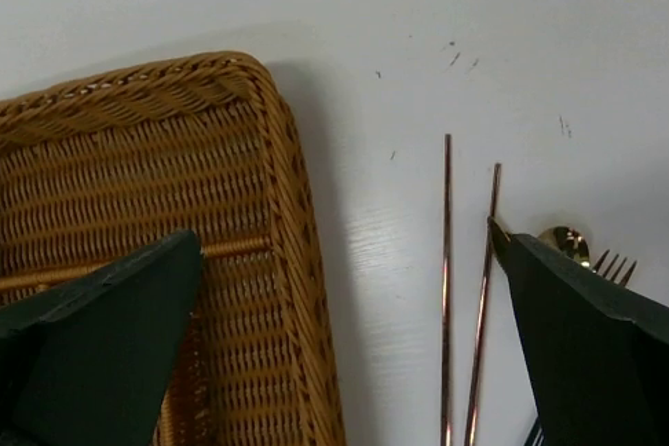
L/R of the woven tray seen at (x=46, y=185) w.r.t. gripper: left
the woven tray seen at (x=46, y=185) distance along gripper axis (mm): 187
